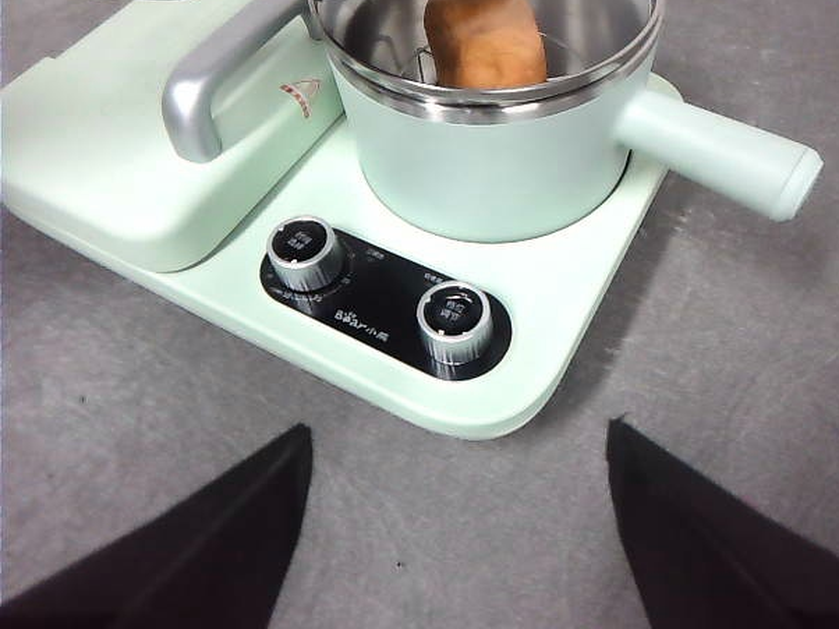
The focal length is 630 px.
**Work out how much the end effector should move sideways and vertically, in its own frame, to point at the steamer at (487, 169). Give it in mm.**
13mm right and 22mm up

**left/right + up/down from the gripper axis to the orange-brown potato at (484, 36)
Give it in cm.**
1.2cm right and 7.7cm up

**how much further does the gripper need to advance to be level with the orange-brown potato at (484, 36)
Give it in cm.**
Approximately 20.5cm

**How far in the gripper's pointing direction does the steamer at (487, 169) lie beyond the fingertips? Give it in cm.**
Approximately 17.5cm

